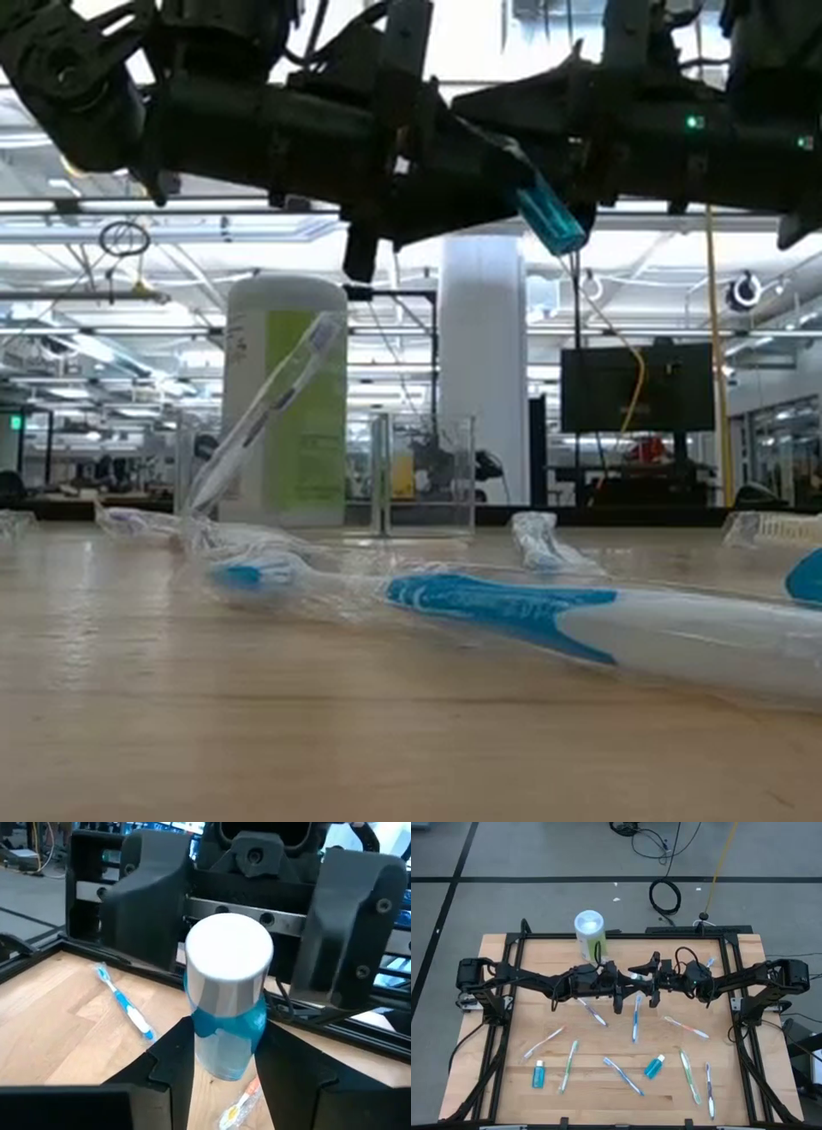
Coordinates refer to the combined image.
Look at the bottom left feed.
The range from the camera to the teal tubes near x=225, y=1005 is 7 centimetres.
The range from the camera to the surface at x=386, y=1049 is 51 centimetres.
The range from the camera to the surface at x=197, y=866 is 14 centimetres.
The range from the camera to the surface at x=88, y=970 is 49 centimetres.
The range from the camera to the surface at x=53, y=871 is 408 centimetres.
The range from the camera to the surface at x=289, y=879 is 13 centimetres.
